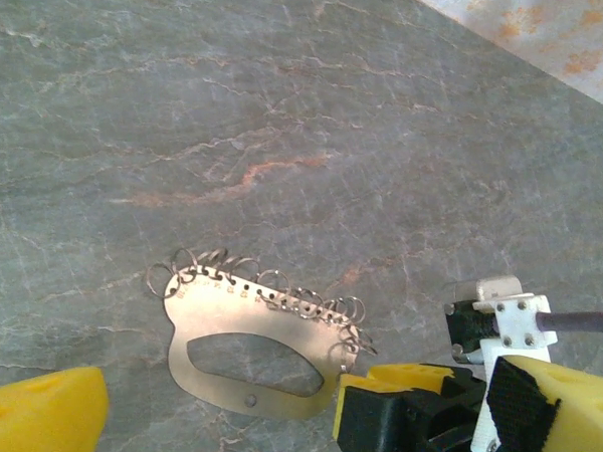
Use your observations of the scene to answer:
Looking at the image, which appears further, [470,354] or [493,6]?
[493,6]

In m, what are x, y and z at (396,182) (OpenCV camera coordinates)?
(0.090, -0.041, 0.376)

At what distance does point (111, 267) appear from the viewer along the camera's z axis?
236mm

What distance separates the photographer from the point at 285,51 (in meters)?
0.35

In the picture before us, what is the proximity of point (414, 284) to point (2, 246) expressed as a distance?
0.998 feet

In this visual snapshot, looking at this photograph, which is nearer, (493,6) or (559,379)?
(559,379)

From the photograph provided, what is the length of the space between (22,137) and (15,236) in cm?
6.1

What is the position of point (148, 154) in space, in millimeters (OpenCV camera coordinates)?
(-104, -49, 266)

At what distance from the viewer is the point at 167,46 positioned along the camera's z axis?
0.965 feet

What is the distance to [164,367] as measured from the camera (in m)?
0.24

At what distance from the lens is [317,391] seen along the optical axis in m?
0.28

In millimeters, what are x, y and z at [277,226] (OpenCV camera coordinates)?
(-18, 0, 301)

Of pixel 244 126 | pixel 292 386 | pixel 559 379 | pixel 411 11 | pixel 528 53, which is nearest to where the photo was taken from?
pixel 559 379

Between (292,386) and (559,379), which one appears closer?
(559,379)

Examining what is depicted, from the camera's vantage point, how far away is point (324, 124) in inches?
13.79

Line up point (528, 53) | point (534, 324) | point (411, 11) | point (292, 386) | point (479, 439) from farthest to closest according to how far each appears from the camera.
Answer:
point (528, 53)
point (411, 11)
point (292, 386)
point (479, 439)
point (534, 324)

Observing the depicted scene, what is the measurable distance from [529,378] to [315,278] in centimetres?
22.8

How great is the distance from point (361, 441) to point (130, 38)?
305 mm

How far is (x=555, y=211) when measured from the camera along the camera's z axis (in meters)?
0.50

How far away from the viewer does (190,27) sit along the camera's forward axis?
1.013 feet

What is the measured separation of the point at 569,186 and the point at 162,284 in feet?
1.78

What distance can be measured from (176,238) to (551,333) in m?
0.21

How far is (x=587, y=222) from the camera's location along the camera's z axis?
537 millimetres
